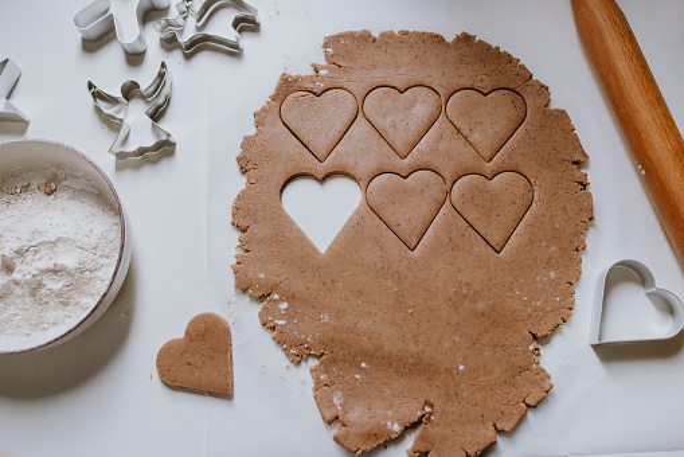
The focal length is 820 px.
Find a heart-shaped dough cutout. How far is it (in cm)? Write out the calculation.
Pixel: (199, 356)
Edges: (174, 385), (227, 323)
Apparent size = √((227 - 174)² + (385 - 323)²) = 82 px
Real size ≈ 5.5 cm
Distance from the camera = focal length · real size / apparent size = 820 · 5.5 / 82 = 55.0 cm
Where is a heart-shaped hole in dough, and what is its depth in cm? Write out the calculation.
Pixel: (321, 206)
Edges: (285, 210), (360, 198)
Apparent size = √((360 - 285)² + (210 - 198)²) = 76 px
Real size ≈ 5.4 cm
Distance from the camera = focal length · real size / apparent size = 820 · 5.4 / 76 = 58.3 cm
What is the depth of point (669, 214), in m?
0.563
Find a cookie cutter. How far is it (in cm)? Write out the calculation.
Pixel: (139, 120)
Edges: (132, 156), (161, 62)
Apparent size = √((161 - 132)² + (156 - 62)²) = 98 px
Real size ≈ 7.2 cm
Distance from the camera = focal length · real size / apparent size = 820 · 7.2 / 98 = 60.2 cm
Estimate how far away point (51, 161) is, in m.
0.563
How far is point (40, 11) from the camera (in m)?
0.623
